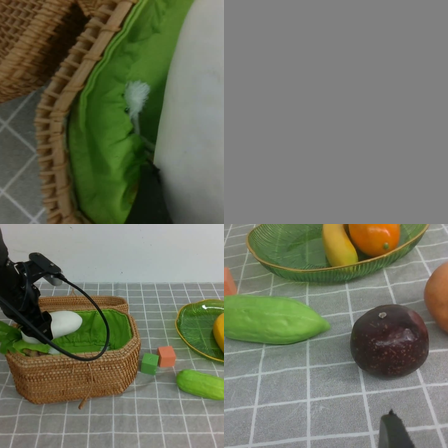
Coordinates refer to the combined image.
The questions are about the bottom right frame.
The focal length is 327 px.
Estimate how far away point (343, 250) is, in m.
0.400
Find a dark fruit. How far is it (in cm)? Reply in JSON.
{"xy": [390, 340], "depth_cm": 25.3}
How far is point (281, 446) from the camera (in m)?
0.256
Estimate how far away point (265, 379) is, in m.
0.314
